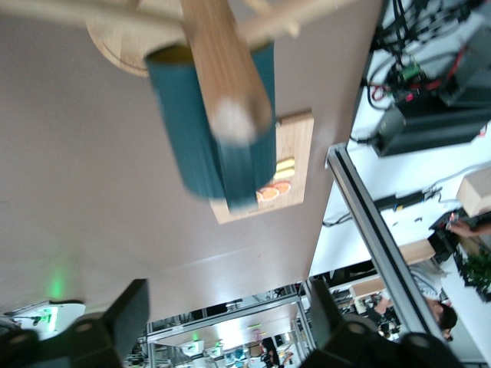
Prompt: What's the move from fingertips to the cup seen at <188, 130>, per gripper axis?
(A) left by 1.7 centimetres / down by 9.0 centimetres / back by 1.9 centimetres
(B) left by 1.7 centimetres / up by 9.0 centimetres / back by 1.9 centimetres
Response: B

Prompt: Is the gap between the fingertips and the thick post seen at <222, 69> smaller than 4.9 centimetres?
(A) Yes
(B) No
Response: B

